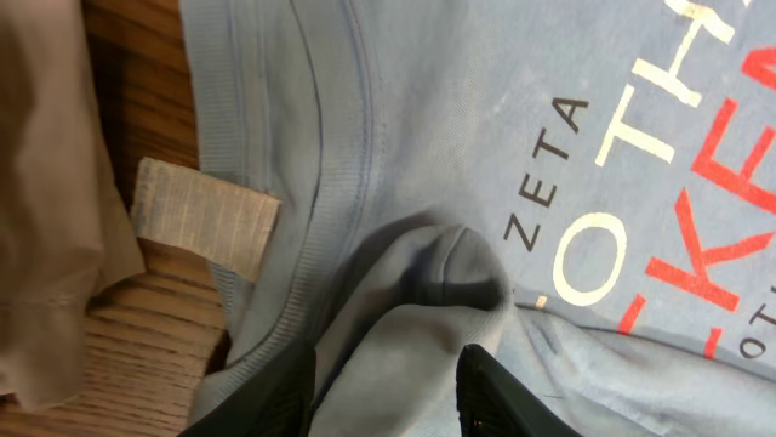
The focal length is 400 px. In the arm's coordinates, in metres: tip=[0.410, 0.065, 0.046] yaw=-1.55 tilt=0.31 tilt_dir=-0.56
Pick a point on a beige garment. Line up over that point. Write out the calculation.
Beige garment: at (68, 243)
Spot straight below the gripper: (368, 304)
Gap right in the image ~ -0.082 m
Gap up in the image ~ 0.025 m
Image right, in the arm's axes = (cos(yaw), sin(yaw)) = (cos(-1.55), sin(-1.55)) = (0.021, -1.000)
Image up, in the arm's axes = (-sin(yaw), cos(yaw)) = (1.000, 0.021)
Move = gap right * image right + gap up * image up = -0.082 * (0.021, -1.000) + 0.025 * (1.000, 0.021) = (0.023, 0.083) m
Target = tip + move = (0.410, 0.065) + (0.023, 0.083) = (0.433, 0.148) m
Length of the move = sqrt(0.023**2 + 0.083**2) = 0.086 m
Lined up before the move (within 0.02 m)? 0.086 >= 0.02, so no
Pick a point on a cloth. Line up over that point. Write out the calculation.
Cloth: at (555, 123)
Spot straight below the gripper: (368, 304)
Gap right in the image ~ 0.072 m
Gap up in the image ~ 0.060 m
Image right, in the arm's axes = (cos(yaw), sin(yaw)) = (cos(-1.55), sin(-1.55)) = (0.021, -1.000)
Image up, in the arm's axes = (-sin(yaw), cos(yaw)) = (1.000, 0.021)
Move = gap right * image right + gap up * image up = 0.072 * (0.021, -1.000) + 0.060 * (1.000, 0.021) = (0.062, -0.071) m
Target = tip + move = (0.410, 0.065) + (0.062, -0.071) = (0.472, -0.006) m
Length of the move = sqrt(0.062**2 + (-0.071)**2) = 0.094 m
Lined up before the move (within 0.02 m)? 0.094 >= 0.02, so no
